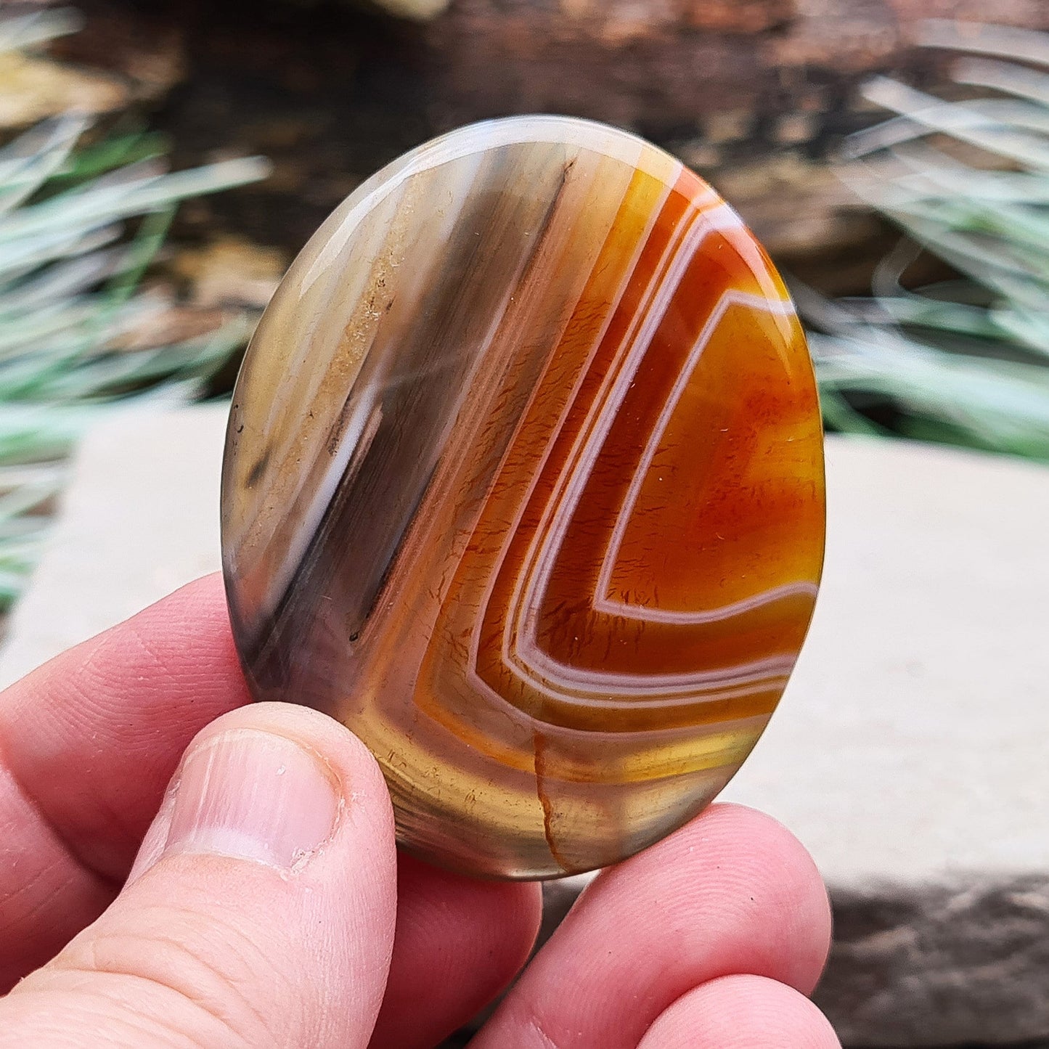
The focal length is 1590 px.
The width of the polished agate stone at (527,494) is 4.9 cm.
